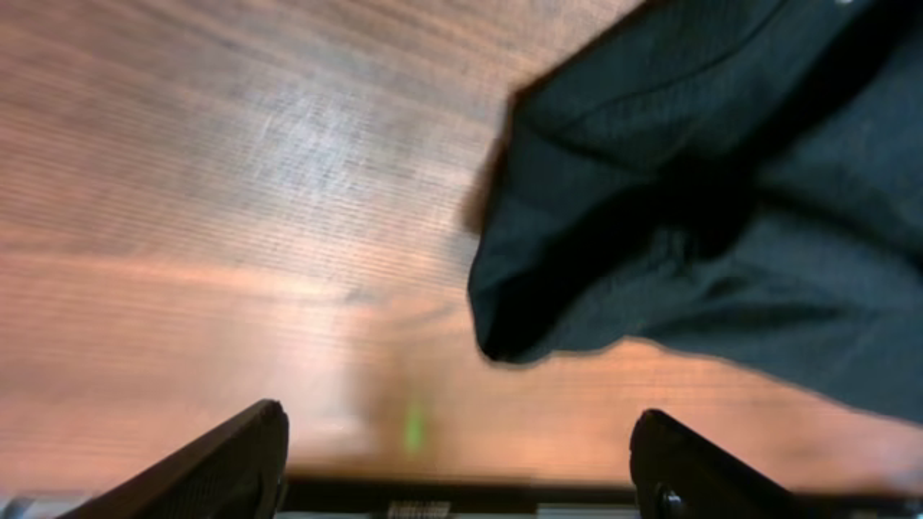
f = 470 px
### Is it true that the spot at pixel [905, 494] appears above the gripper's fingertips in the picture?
Nope.

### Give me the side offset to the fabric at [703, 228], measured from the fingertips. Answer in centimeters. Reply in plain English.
The lateral move that lines the hand up with the fabric at [703, 228] is 8.6 cm to the right.

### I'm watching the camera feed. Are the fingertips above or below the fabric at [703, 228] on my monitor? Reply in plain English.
The fingertips appear below the fabric at [703, 228] in the shot.

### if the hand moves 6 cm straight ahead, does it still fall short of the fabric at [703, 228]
Yep

